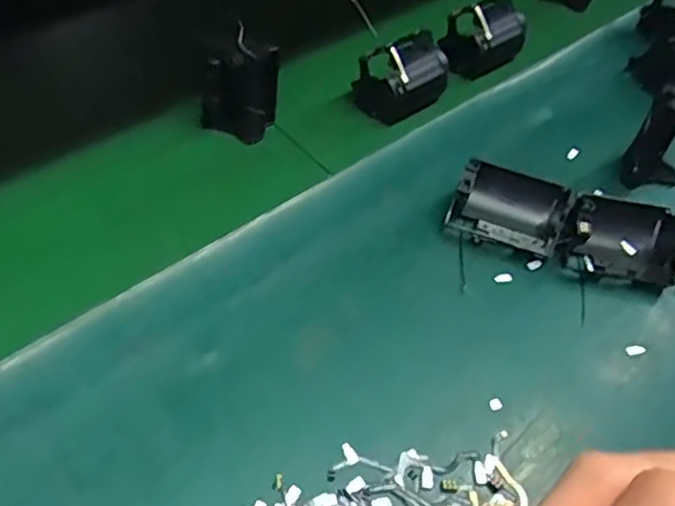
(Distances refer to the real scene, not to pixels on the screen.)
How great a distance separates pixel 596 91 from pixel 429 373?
1.072 ft

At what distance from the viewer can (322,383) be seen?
1.228ft

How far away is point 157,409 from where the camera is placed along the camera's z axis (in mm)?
346

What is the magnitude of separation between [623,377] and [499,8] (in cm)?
32.7

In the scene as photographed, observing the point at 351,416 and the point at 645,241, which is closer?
the point at 351,416

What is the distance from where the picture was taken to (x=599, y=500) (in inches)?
6.95

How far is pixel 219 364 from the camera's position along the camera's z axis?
369 mm

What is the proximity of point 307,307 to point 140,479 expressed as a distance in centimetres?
13.5

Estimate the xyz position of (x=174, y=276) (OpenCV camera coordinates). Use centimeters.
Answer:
(-9.6, 1.4, 38.6)

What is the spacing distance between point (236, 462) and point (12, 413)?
115mm

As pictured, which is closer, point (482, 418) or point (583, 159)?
point (482, 418)

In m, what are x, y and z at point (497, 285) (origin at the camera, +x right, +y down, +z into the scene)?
(0.101, 0.021, 0.430)

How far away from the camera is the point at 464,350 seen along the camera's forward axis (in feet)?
1.31

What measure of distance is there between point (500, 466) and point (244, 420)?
137 mm

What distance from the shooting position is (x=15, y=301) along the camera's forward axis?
53.5 cm

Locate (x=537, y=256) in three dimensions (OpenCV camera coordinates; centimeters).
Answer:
(13.0, 0.3, 44.0)

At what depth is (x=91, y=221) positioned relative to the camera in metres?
0.53

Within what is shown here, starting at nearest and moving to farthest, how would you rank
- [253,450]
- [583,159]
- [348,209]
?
[253,450] < [348,209] < [583,159]

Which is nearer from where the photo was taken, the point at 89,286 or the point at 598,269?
the point at 598,269

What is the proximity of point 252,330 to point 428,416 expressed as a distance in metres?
0.11

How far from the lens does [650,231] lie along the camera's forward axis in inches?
18.04

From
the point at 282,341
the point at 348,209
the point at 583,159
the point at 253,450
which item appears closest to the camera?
the point at 253,450

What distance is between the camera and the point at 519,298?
0.43 m
